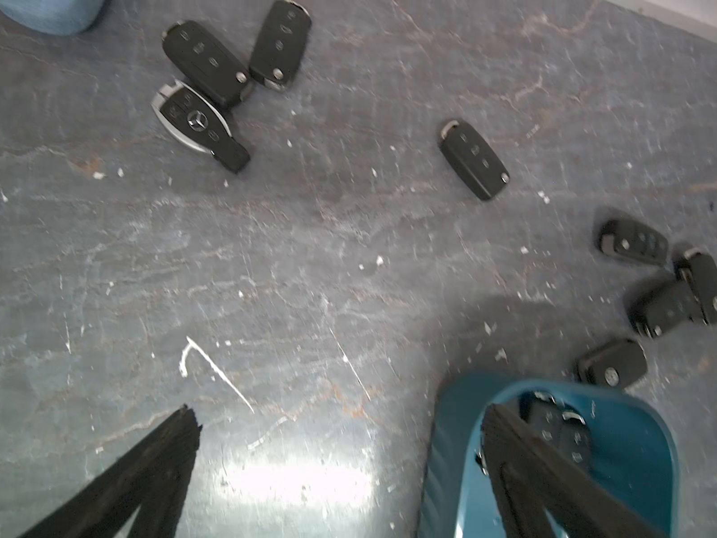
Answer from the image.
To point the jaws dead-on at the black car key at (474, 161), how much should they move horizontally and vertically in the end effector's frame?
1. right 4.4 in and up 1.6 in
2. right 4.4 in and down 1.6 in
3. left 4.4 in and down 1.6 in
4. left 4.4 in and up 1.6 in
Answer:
1
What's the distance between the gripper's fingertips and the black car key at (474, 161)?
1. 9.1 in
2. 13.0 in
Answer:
1
